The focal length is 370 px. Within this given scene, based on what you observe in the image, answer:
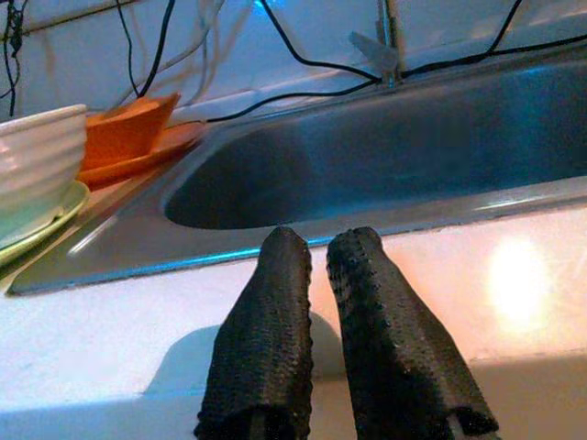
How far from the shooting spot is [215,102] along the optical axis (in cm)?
58.9

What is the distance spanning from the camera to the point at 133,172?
14.70 inches

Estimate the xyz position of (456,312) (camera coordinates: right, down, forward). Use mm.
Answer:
(47, 28, 106)

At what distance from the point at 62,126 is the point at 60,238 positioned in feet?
0.25

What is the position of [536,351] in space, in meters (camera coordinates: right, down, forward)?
(0.060, 0.034, 0.090)

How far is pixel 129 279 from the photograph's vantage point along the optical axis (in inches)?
6.68

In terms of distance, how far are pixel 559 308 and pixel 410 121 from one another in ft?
1.37

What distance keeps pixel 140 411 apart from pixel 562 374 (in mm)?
113

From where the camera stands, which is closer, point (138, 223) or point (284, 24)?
point (138, 223)

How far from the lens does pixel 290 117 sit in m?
0.50

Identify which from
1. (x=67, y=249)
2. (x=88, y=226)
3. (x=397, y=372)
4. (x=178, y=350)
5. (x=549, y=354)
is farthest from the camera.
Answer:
(x=88, y=226)

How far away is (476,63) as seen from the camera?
1.703 ft

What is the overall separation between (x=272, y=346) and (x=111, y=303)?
0.12 m

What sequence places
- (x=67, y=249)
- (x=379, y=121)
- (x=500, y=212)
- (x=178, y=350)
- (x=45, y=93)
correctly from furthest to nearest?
(x=45, y=93)
(x=379, y=121)
(x=67, y=249)
(x=500, y=212)
(x=178, y=350)

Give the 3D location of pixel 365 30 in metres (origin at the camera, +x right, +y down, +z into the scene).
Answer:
(0.100, -0.254, 0.506)

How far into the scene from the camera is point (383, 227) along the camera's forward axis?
153 millimetres

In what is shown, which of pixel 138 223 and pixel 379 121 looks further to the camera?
pixel 379 121

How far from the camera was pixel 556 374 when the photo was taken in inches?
3.45

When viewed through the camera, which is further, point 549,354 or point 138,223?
point 138,223

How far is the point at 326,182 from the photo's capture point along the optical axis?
51.7cm

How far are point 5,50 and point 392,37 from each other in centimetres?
59.0

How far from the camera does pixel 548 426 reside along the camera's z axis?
9.1 centimetres

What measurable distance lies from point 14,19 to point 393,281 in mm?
711
